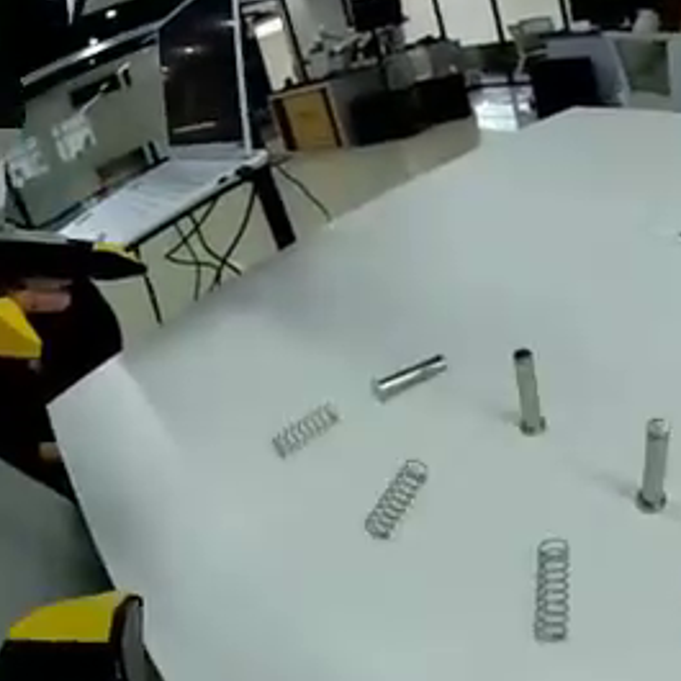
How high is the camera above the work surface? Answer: 0.245 m
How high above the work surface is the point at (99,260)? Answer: 0.166 m
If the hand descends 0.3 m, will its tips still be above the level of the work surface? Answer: no
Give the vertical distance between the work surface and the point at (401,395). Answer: 0.000 m
